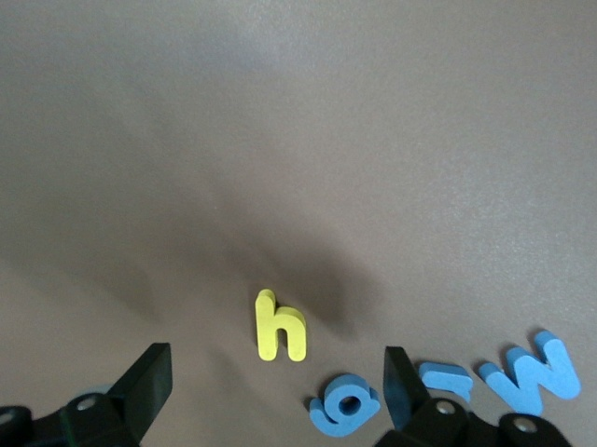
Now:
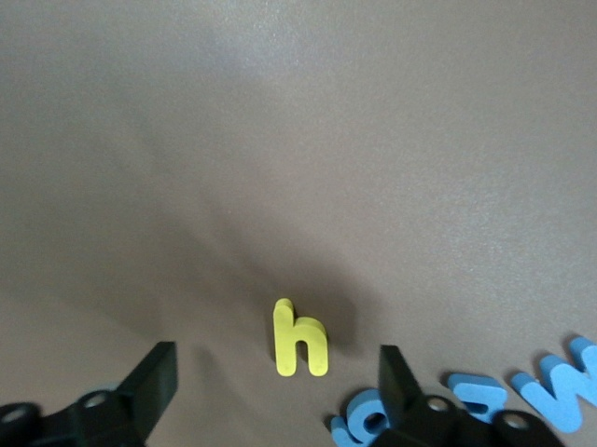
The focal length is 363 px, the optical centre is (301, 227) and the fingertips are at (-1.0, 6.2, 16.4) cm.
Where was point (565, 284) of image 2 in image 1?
[532, 281]
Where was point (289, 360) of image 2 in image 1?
[270, 346]
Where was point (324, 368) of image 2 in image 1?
[302, 354]
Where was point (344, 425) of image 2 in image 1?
[321, 406]
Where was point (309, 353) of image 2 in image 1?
[288, 340]
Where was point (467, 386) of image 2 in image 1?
[436, 374]
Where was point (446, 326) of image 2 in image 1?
[418, 318]
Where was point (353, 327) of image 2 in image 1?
[331, 317]
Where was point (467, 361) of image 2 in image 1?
[438, 351]
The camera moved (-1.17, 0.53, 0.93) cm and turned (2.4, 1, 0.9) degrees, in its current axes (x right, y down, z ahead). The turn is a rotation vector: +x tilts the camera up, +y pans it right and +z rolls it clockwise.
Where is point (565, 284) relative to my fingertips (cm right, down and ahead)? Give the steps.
Match in image 1: (532, 281)
Lens distortion: small
Corrected for the turn = (532, 281) rotated by (-2.4, -1, -0.9) degrees = (526, 292)
Parallax in x = 526 - 565 = -39 px
Pixels from centre = 526 - 301 = 225 px
Depth = (focal length * move right - pixels from centre * move ahead) / parallax = (363 * (-1.17) - 225 * 0.93) / (-39) = (-424.71 - 209.25) / (-39) = -633.96 / (-39) = 16.3 cm
Right of the camera ≈ 12.0 cm
Down from the camera ≈ 2.6 cm
Offset = (right, down, depth) - fingertips = (12.0, 2.6, 16.3) - (-1.0, 6.2, 16.4) = (13.0, -3.6, -0.1) cm
Would closing now pinch that exact spot? no
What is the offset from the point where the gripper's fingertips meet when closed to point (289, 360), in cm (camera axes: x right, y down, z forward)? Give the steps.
Match in image 1: (270, 346)
Lens distortion: small
Corrected for the turn = (270, 346) rotated by (-2.4, -1, -0.9) degrees = (265, 364)
Parallax in x = 265 - 289 = -24 px
Pixels from centre = 265 - 301 = -36 px
Depth = (focal length * move right - pixels from centre * move ahead) / parallax = (363 * (-1.17) - (-36) * 0.93) / (-24) = (-424.71 - (-33.48)) / (-24) = -391.23 / (-24) = 16.3 cm
Right of the camera = (x - centre x) * depth / focal length = (289 - 301) * 16.3 / 363 = -0.5 cm
Down from the camera = (y - centre y) * depth / focal length = (360 - 227) * 16.3 / 363 = 6.0 cm
Offset = (right, down, depth) - fingertips = (-0.5, 6.0, 16.3) - (-1.0, 6.2, 16.4) = (0.5, -0.2, -0.1) cm
Would closing now pinch that exact spot? yes
